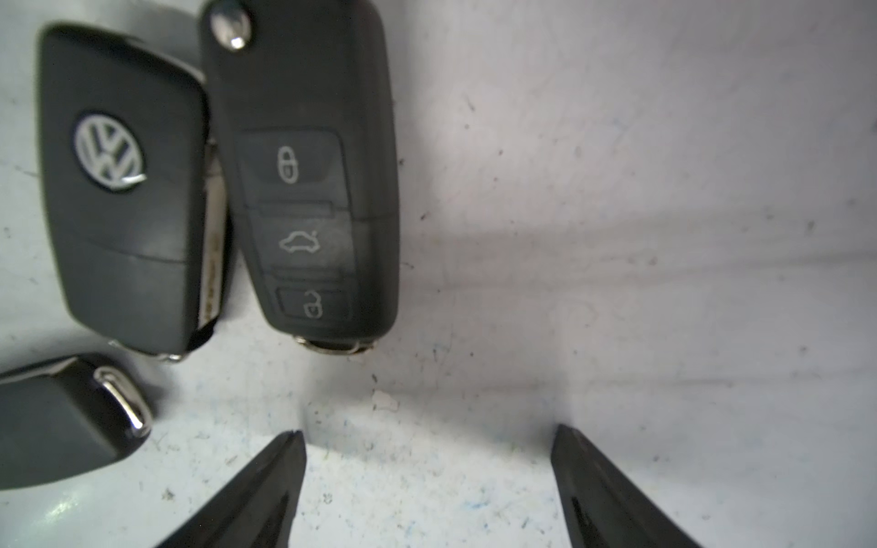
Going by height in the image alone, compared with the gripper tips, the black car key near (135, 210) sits higher.
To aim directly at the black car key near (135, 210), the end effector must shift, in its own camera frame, up.
